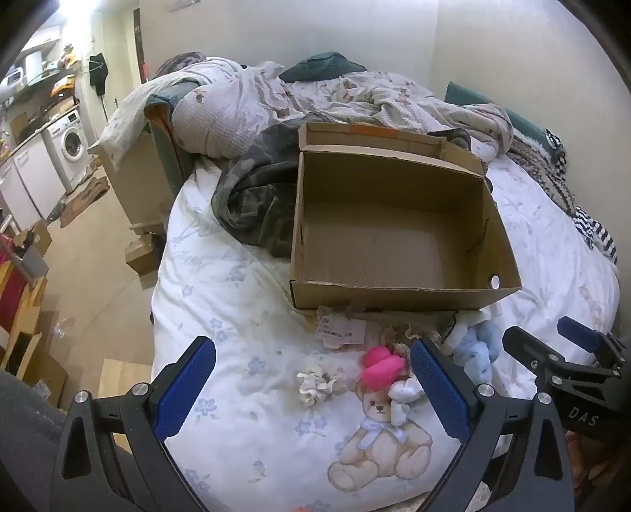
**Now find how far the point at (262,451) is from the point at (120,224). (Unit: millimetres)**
I get 1538 mm.

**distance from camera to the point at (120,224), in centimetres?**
Looks like 112.6 cm.

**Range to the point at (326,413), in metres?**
About 0.218 m.

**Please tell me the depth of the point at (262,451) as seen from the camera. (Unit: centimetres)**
Estimated at 18.7 cm.

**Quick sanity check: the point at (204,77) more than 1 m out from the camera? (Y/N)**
N.

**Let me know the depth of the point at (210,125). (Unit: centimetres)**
About 42.8 cm from the camera.

